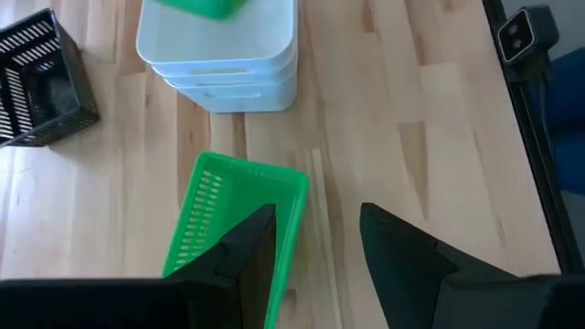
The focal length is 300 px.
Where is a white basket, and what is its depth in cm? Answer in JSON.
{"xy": [189, 45], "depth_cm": 28.4}
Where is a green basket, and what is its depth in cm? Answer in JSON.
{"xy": [234, 184], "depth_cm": 34.2}
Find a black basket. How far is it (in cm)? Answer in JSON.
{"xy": [47, 101], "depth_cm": 39.5}
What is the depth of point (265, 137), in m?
0.357
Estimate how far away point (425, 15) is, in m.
0.372
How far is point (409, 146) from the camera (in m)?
0.339
